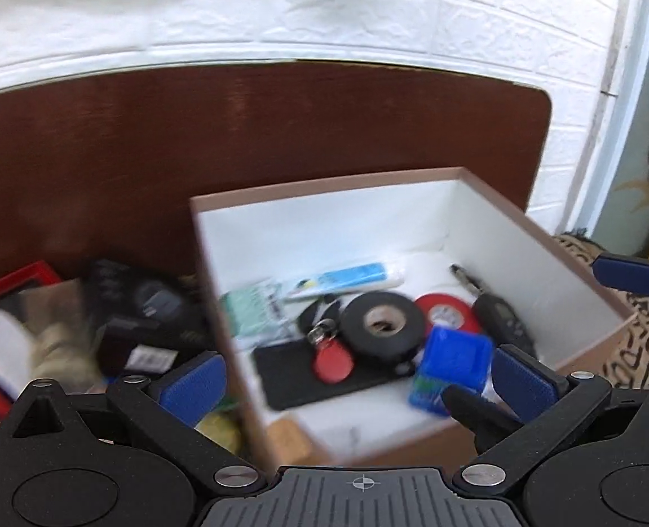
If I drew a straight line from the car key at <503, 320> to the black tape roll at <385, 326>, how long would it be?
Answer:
Roughly 11.9 centimetres.
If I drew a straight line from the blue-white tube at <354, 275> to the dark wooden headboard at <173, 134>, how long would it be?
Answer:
Roughly 23.2 centimetres.
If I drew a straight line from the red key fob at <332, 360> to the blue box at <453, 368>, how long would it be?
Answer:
Roughly 10.7 centimetres.
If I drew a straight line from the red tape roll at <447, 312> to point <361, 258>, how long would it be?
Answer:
Roughly 12.1 centimetres.
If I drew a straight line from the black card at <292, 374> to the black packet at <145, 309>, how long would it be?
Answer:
Roughly 13.8 centimetres.
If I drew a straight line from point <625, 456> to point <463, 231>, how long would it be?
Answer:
Roughly 45.4 centimetres.
